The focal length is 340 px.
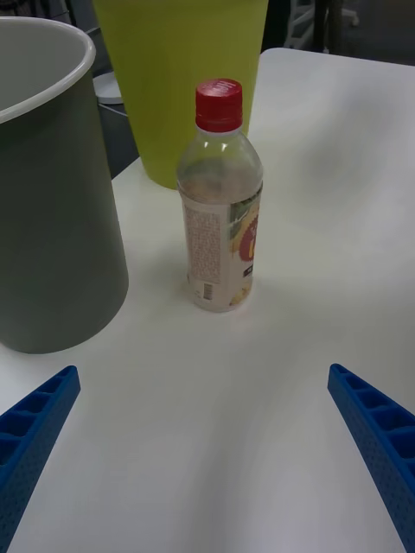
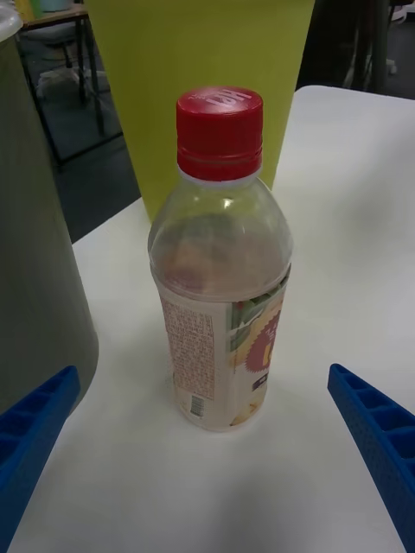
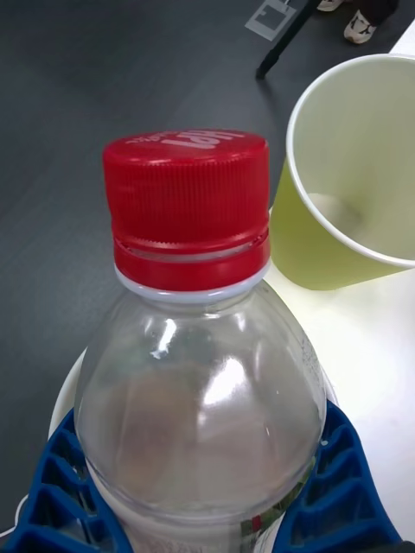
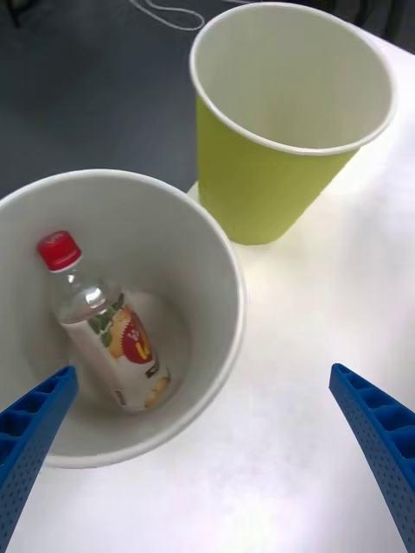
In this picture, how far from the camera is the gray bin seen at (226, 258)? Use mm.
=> 254
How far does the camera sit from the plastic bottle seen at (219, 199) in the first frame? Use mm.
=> 247
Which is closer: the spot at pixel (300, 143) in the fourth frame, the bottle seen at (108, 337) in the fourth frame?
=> bottle seen at (108, 337) in the fourth frame
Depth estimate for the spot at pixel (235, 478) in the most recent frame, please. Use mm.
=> 401
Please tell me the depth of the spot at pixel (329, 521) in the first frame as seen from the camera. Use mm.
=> 243
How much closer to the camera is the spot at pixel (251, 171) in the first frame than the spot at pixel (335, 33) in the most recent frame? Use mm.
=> 134
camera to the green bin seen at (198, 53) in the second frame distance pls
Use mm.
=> 244
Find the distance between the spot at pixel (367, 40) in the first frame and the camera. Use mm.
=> 2660
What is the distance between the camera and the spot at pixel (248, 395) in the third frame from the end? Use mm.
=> 217
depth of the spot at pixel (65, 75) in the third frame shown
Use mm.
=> 1450
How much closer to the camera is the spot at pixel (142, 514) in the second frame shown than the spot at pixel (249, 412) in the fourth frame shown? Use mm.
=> 220
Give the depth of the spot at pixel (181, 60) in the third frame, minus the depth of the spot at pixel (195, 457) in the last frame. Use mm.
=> 1072
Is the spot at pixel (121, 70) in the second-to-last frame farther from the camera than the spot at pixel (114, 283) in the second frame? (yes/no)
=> yes
